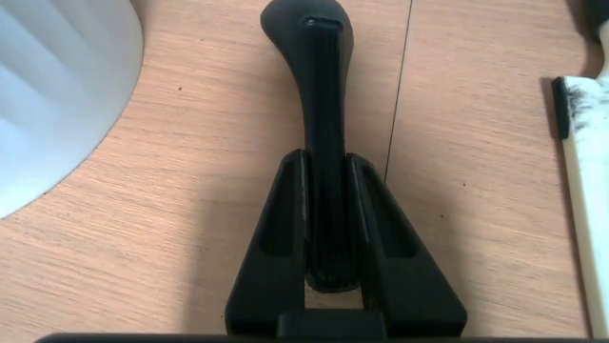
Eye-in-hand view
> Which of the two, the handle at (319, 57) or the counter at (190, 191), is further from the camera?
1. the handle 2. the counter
2
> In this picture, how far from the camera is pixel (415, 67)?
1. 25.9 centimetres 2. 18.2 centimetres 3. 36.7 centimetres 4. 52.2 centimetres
2
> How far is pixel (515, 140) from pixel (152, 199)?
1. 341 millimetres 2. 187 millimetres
2
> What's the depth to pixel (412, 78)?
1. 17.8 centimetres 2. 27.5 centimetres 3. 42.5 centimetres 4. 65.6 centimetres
1
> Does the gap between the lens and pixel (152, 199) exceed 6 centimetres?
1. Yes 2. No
1
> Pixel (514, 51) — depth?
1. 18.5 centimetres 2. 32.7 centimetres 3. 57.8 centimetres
1
